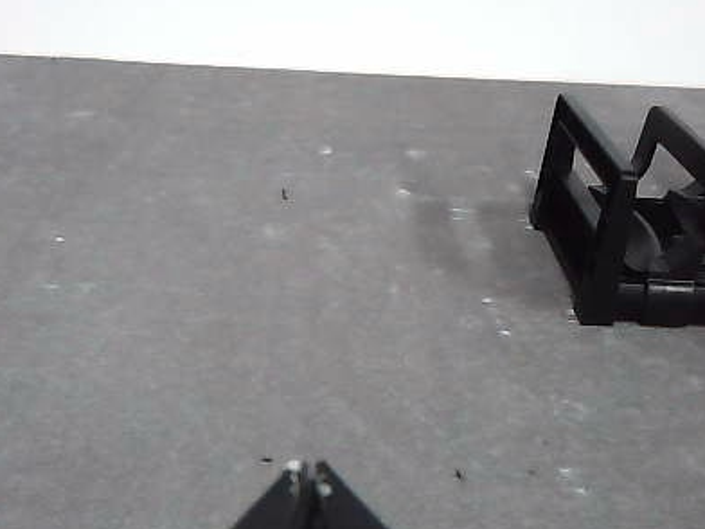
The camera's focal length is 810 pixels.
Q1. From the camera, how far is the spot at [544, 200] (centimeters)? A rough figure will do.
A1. About 50 cm.

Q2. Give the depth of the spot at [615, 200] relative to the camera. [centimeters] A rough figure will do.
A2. About 39 cm from the camera.

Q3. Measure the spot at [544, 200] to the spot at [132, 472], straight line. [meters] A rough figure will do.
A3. approx 0.31 m

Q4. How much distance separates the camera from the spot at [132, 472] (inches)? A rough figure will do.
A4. 11 in from the camera.

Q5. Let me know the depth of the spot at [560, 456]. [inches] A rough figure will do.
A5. It's about 13 in away.

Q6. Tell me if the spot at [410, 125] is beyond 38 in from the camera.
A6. No

